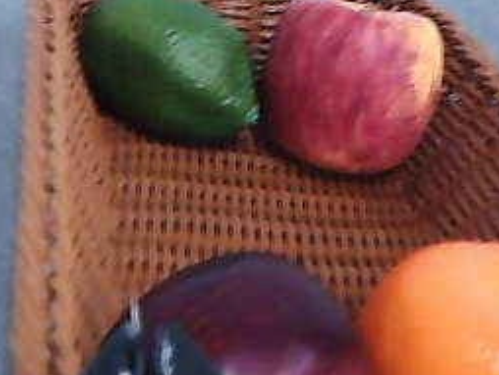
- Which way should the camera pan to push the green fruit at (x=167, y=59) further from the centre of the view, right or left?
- right
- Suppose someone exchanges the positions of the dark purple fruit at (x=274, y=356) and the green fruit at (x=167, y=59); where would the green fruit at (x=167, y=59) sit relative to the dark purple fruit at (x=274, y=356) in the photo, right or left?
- right
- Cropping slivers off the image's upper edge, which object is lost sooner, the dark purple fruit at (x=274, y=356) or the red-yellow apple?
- the red-yellow apple
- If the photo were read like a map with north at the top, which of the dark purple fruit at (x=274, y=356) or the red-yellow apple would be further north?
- the red-yellow apple
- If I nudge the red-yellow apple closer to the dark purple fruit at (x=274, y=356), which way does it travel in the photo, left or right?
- left
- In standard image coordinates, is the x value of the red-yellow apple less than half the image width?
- no
